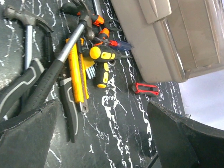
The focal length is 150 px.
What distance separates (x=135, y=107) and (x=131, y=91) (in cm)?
4.4

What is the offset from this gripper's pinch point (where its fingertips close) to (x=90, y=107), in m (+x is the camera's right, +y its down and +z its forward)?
(-0.032, 0.025, 0.137)

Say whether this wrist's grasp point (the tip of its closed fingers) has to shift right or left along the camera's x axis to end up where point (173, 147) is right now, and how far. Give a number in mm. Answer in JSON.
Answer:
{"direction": "right", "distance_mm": 48}

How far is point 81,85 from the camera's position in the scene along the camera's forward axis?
25.5 centimetres

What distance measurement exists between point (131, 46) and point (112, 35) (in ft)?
0.21

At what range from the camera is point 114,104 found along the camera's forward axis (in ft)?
1.12

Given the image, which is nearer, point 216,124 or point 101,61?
point 101,61

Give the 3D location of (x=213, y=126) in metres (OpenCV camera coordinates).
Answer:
(0.487, 0.204, 0.740)

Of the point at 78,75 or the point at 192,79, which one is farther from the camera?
the point at 192,79

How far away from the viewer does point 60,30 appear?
26.1cm

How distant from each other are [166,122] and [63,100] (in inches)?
6.86

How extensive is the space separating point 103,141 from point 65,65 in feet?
0.54

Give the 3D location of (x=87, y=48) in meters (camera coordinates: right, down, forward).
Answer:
(-0.050, -0.073, 0.306)

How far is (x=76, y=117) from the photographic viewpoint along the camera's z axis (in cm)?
24.1

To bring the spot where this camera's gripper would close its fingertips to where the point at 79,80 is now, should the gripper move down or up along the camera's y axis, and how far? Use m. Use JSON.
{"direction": "up", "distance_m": 0.025}

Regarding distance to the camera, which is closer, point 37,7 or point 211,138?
point 211,138

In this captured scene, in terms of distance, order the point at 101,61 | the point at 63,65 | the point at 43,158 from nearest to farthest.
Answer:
the point at 43,158, the point at 63,65, the point at 101,61

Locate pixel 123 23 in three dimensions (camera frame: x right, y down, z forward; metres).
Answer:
(0.028, -0.157, 0.395)

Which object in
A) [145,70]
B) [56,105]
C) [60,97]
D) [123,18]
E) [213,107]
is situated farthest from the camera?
[213,107]

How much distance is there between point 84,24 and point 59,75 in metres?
0.10

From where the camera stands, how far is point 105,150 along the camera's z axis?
0.30 meters

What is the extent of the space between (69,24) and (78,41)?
47 mm

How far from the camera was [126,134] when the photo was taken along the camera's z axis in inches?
14.11

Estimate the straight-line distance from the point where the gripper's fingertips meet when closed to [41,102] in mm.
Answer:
87

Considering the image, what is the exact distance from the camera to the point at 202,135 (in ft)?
0.22

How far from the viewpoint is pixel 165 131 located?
10.6cm

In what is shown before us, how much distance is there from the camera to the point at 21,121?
0.09m
